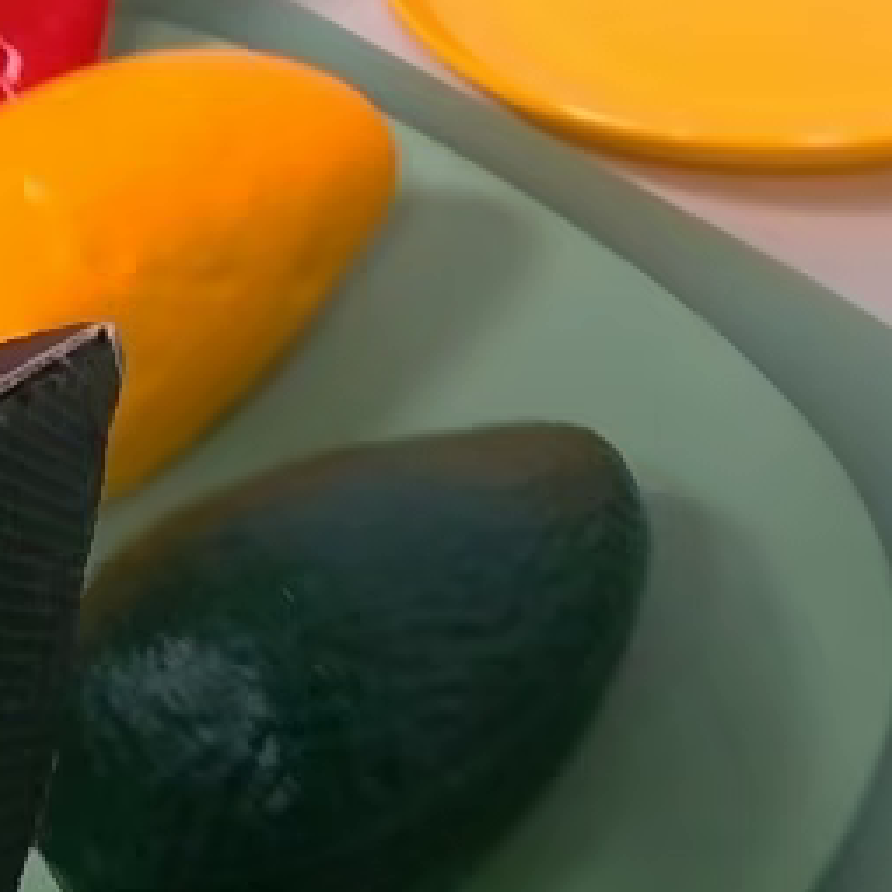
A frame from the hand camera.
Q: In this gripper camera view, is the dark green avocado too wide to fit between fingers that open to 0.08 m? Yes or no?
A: No
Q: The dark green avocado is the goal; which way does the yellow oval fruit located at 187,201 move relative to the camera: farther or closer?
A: closer
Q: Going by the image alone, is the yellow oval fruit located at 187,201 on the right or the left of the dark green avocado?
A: left
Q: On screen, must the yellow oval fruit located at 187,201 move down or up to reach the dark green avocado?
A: down
